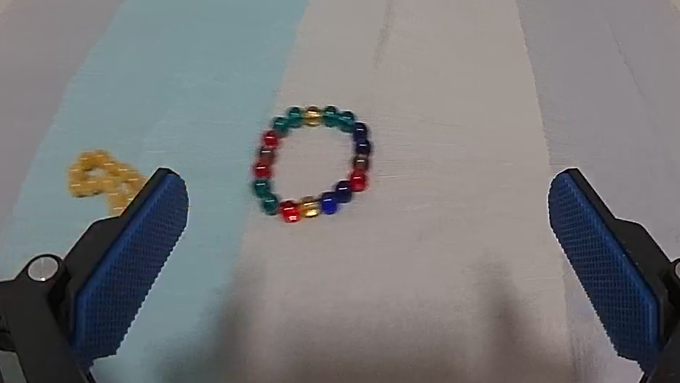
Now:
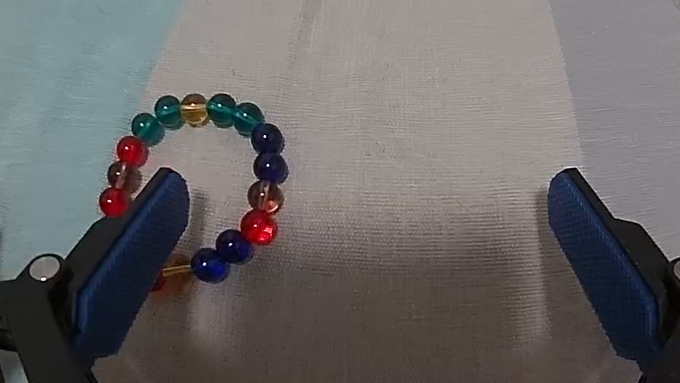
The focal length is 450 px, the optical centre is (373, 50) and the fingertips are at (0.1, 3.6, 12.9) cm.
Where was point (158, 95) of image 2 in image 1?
[285, 106]
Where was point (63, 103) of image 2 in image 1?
[205, 111]
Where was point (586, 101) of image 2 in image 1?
[555, 129]
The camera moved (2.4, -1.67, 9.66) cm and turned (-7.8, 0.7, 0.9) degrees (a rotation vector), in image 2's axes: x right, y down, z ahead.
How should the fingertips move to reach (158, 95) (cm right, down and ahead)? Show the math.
In image 1: (285, 106)
Lens distortion: too large to triangulate
Depth by eye ≈ 14.5 cm
Right of the camera ≈ -7.6 cm
Down from the camera ≈ 1.6 cm
From the fingertips = (right, down, depth) - fingertips = (-7.6, 1.6, 14.5) - (0.1, 3.6, 12.9) = (-7.7, -2.0, 1.6) cm
Is that point where the fingertips would close? no
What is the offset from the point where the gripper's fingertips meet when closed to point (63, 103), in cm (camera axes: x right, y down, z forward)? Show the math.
In image 1: (205, 111)
Lens distortion: too large to triangulate
Depth by eye ≈ 14.2 cm
Right of the camera ≈ -11.9 cm
Down from the camera ≈ 2.0 cm
From the fingertips = (right, down, depth) - fingertips = (-11.9, 2.0, 14.2) - (0.1, 3.6, 12.9) = (-12.0, -1.6, 1.3) cm
Is that point where the fingertips would close? no
